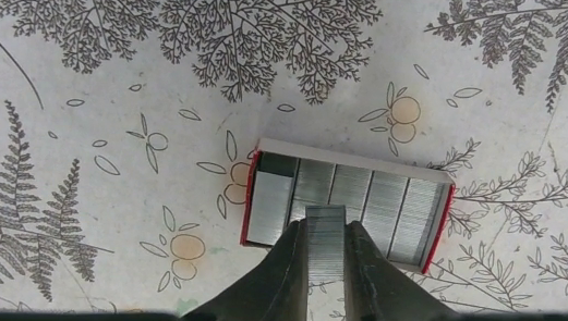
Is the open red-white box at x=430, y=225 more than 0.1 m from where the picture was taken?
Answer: Yes.
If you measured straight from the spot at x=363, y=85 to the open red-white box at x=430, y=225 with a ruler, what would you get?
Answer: ~0.056 m.
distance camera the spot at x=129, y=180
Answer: ~0.173 m.
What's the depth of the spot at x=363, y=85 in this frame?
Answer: ~0.158 m.
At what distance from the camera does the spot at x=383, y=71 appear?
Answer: ~0.156 m.
